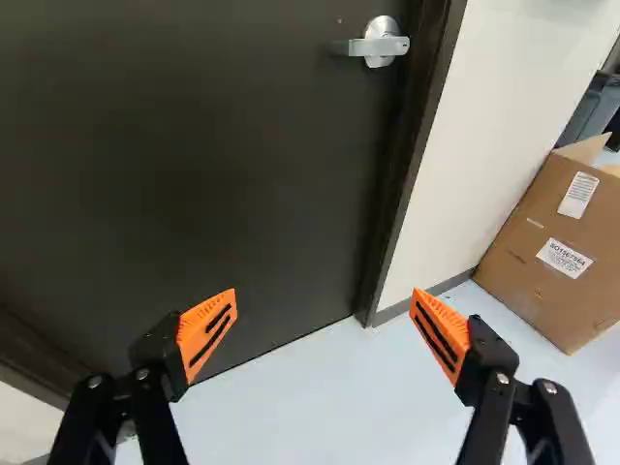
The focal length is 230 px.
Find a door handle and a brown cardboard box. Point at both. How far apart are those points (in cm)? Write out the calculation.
Door handle: at (382, 44), depth ≈ 39.1 cm
Brown cardboard box: at (549, 265), depth ≈ 93.7 cm
Difference across the image ≈ 95.6 cm
Depth difference = 93.7 − 39.1 = 54.6 cm
Total distance = √(difference across the image² + depth difference²) = √(95.6² + 54.6²) = 110.1 cm
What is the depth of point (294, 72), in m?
0.419
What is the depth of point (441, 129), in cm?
56.3
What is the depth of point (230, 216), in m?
0.549
